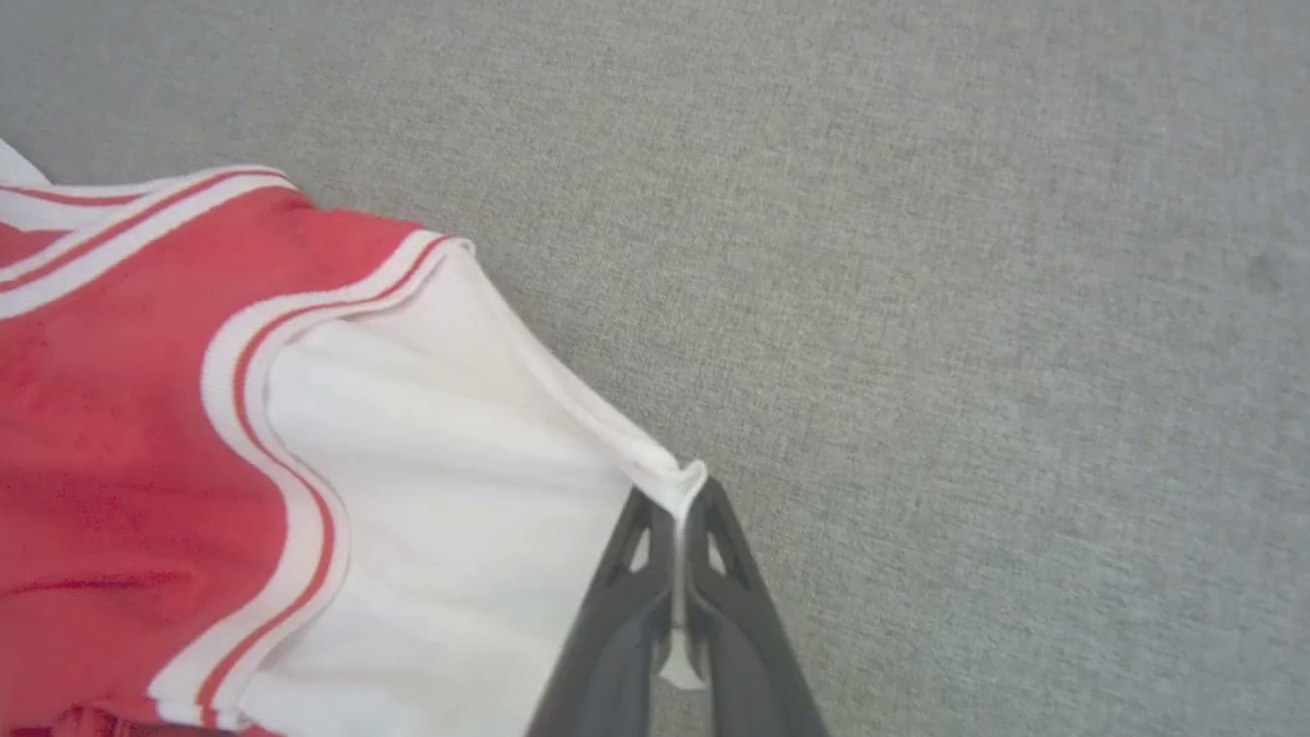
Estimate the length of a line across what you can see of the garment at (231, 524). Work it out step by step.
True span ≈ 14.5 cm
Edge pixels: (191, 726), (298, 192)
Apparent span = √((298 - 191)² + (726 - 192)²) = 545 px
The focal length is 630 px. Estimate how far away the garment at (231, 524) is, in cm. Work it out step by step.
Depth = focal length × true span / apparent span = 630 × 14.5 / 545 = 16.8 cm
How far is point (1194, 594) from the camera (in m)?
0.15
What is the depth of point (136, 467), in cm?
15.6
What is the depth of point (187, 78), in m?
0.22
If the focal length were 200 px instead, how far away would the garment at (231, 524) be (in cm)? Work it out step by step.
Depth = focal length × true span / apparent span = 200 × 14.5 / 545 = 5.3 cm
